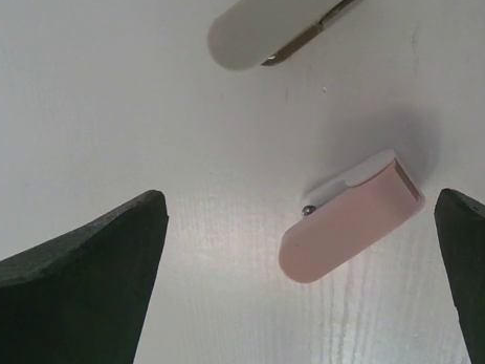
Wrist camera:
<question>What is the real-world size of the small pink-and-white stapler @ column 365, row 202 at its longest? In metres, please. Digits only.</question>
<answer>0.064</answer>
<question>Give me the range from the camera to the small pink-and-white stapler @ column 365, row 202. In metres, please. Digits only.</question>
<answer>0.188</answer>
